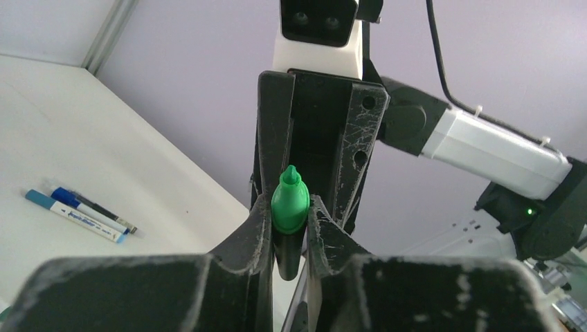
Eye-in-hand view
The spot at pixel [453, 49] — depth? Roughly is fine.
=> About 62cm
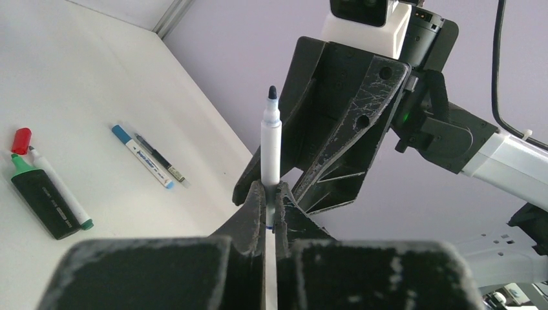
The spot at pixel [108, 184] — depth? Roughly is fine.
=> About 34cm
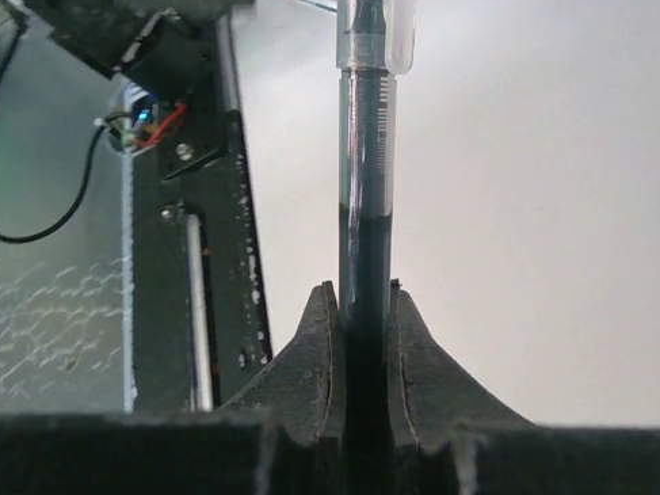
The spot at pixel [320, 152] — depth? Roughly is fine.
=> About 44cm
